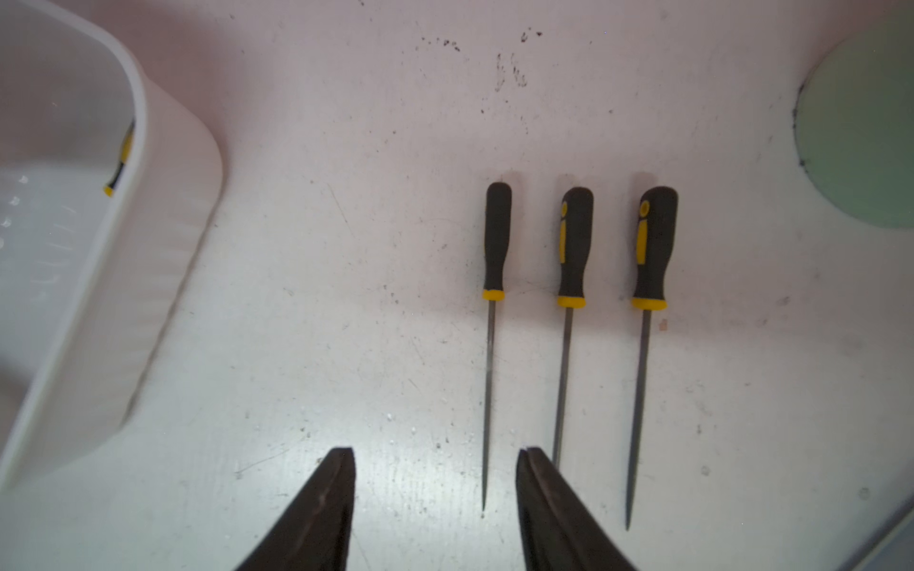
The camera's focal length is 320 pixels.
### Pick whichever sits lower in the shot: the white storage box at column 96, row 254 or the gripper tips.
the gripper tips

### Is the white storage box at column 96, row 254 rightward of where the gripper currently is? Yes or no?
no

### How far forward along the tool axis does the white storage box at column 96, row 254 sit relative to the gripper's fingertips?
3.0 in

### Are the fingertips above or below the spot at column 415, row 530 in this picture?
above

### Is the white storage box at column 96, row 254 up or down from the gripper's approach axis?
up

